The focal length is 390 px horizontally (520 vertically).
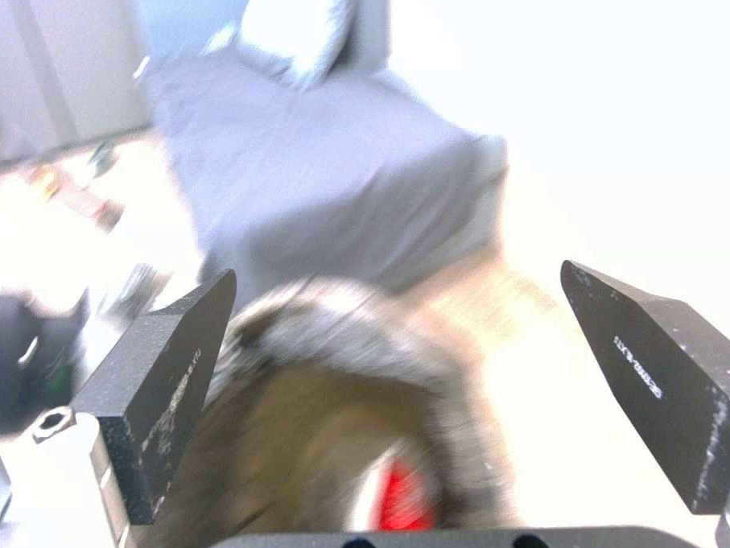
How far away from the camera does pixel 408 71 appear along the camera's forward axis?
108.6cm

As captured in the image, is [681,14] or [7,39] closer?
[681,14]

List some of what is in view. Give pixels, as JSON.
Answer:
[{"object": "red carton", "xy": [402, 494]}, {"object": "bin", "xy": [333, 406]}]

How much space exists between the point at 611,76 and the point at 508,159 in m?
0.30

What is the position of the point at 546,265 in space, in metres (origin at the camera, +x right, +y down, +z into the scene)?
(0.437, -0.016, 0.943)

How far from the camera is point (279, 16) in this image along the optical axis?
1.28 m

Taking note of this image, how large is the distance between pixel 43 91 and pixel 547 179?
1.90m

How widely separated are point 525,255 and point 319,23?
835mm

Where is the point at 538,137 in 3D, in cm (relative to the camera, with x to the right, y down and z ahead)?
(36.6, -21.6, 82.3)

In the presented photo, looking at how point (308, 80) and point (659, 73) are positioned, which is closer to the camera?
point (659, 73)

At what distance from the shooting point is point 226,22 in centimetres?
154.3

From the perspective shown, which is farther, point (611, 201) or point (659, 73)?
point (611, 201)

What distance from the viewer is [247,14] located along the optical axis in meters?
1.34

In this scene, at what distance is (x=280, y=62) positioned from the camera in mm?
1315

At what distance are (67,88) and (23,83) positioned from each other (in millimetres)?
138

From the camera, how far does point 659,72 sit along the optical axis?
60.0cm

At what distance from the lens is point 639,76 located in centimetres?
62.2

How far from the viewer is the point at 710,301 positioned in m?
0.69
